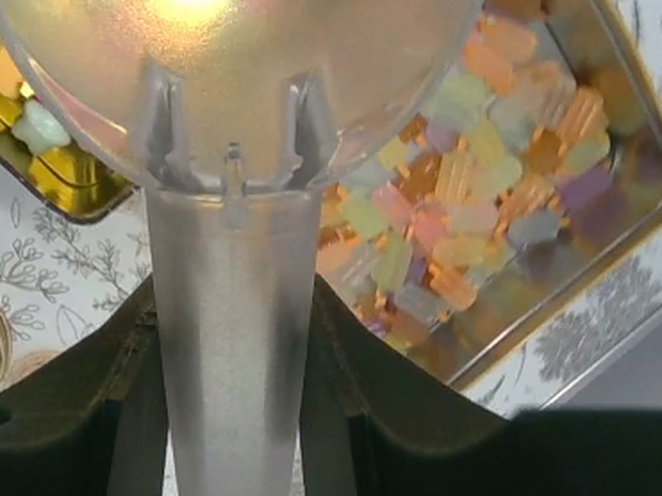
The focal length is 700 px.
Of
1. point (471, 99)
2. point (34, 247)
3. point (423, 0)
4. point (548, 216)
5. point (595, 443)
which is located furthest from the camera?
point (548, 216)

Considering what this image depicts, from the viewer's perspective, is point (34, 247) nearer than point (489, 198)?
Yes

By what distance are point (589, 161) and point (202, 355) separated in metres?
0.323

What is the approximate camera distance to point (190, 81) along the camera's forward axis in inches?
3.12

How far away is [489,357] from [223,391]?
0.280 meters

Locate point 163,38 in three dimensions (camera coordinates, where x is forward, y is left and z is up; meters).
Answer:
(0.076, 0.019, 0.024)

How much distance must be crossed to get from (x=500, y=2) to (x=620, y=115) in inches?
3.37

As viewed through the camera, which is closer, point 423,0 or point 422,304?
point 423,0

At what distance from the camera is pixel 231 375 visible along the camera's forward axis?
0.111 m

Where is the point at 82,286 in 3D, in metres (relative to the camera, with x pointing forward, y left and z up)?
(0.328, 0.119, -0.019)

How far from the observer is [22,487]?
46 mm

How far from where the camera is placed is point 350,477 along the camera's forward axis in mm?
63

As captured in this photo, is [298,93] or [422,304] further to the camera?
[422,304]

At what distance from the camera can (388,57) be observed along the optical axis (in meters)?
0.083

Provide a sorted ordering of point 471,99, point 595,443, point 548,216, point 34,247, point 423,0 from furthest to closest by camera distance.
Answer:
point 548,216, point 471,99, point 34,247, point 423,0, point 595,443

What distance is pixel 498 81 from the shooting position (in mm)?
353

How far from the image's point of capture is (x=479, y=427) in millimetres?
74

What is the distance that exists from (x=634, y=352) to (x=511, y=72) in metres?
0.216

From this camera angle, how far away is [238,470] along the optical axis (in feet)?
0.402

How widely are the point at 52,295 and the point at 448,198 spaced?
7.94 inches

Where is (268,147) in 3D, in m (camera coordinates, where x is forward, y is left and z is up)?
(0.085, 0.008, 0.012)

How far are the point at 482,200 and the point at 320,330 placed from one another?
27.8cm

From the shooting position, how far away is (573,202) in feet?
1.286
